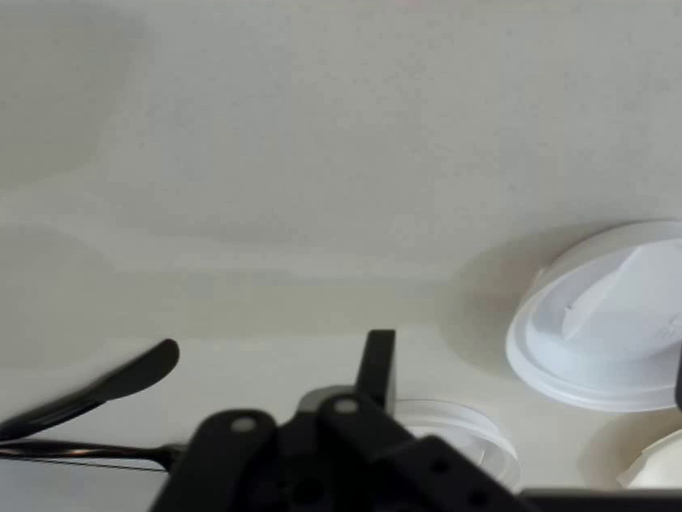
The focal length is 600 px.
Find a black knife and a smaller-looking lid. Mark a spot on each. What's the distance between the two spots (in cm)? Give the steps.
Black knife: at (148, 368), depth ≈ 26.1 cm
Smaller-looking lid: at (430, 417), depth ≈ 26.6 cm
Gap in the image plane ≈ 12.6 cm
Depth gap = 26.6 − 26.1 = 0.5 cm
Total distance = √(gap in the image plane² + depth gap²) = √(12.6² + 0.5²) = 12.6 cm
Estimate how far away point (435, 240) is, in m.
0.20
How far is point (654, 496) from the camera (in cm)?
9.6
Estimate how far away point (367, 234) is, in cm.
19.6
